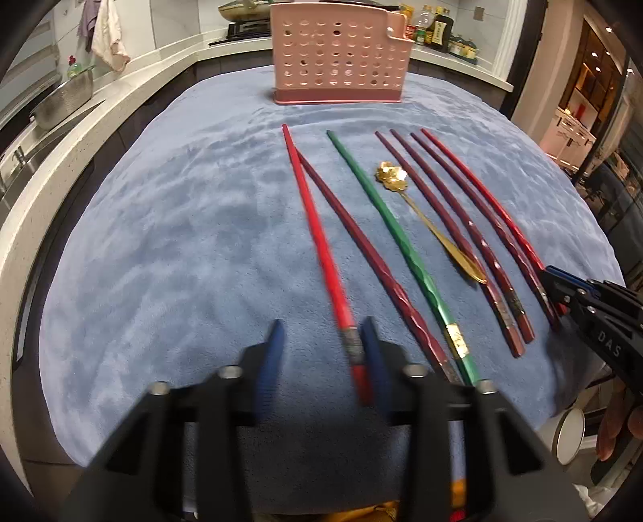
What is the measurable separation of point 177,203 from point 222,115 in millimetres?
172

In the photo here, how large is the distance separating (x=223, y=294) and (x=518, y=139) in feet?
1.500

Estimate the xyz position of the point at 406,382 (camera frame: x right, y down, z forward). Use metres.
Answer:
(0.028, 0.040, 0.072)

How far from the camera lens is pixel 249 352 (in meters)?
0.089

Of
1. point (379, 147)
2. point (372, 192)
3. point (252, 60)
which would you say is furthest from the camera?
point (252, 60)

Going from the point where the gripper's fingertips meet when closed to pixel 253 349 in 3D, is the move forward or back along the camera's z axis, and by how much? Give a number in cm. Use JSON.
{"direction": "back", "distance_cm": 4.0}

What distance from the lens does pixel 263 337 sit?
0.117 metres

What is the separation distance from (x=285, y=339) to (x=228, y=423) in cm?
6.4

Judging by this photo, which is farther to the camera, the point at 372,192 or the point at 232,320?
the point at 372,192

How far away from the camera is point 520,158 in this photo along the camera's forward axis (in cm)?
24.1

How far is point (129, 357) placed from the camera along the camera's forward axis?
0.340 ft

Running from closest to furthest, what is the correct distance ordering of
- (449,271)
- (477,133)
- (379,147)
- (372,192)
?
1. (449,271)
2. (372,192)
3. (379,147)
4. (477,133)

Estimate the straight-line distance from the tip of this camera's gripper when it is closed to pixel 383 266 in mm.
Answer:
49

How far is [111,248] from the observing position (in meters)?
0.137

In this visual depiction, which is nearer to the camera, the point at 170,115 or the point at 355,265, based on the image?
the point at 355,265

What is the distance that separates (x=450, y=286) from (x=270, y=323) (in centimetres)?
10.7

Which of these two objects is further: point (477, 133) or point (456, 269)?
point (477, 133)

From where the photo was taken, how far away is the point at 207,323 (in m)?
0.119

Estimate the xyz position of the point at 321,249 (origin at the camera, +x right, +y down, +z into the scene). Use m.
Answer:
(0.000, -0.007, 0.146)

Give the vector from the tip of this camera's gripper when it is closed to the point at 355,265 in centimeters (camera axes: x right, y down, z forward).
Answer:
(2.0, -3.2, 1.1)

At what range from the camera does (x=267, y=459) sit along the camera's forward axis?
3.29 inches

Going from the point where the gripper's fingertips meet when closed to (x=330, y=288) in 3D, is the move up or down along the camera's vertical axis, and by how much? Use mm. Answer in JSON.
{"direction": "up", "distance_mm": 20}

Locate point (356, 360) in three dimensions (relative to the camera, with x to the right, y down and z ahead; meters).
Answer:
(0.017, 0.049, 0.113)

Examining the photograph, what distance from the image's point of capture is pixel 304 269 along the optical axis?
5.46 inches

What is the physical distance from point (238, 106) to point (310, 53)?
12.2 cm

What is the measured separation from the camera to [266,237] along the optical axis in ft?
0.488

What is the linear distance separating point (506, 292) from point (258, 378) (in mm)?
157
